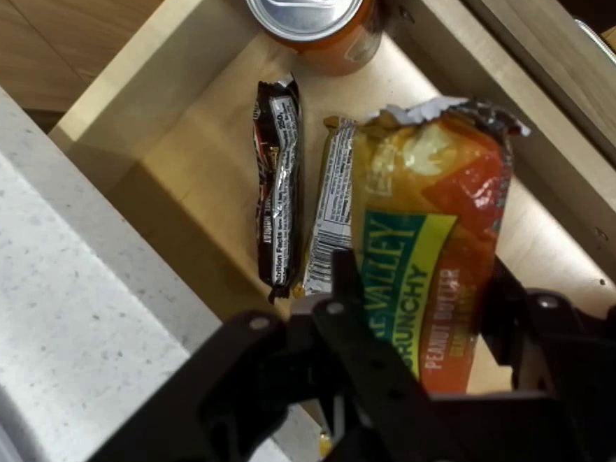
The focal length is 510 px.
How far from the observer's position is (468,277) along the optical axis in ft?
0.458

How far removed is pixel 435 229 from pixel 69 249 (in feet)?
0.450

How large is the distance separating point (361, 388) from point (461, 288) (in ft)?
0.207

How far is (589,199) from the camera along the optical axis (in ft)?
0.785

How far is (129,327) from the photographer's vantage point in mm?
195

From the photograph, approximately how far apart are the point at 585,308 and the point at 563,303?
0.734 feet

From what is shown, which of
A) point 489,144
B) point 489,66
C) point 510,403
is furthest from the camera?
point 489,66

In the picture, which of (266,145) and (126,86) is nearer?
(126,86)

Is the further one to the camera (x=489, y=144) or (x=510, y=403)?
(x=489, y=144)

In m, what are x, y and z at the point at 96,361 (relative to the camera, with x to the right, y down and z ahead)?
(-0.082, 0.051, 0.200)

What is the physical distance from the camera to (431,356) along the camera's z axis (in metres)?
0.152

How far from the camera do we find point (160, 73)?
0.265m

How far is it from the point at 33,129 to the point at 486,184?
19.2cm

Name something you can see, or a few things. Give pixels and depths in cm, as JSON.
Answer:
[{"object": "dark-wrapped bar", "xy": [277, 182], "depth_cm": 30.3}, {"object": "orange-and-green granola bar", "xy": [447, 182], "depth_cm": 12.7}]

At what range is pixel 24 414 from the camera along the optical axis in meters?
0.209

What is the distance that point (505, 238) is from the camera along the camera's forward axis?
0.315 meters

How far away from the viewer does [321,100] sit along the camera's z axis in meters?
0.321

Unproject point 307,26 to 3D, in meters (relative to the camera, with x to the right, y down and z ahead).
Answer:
(0.000, -0.086, 0.215)
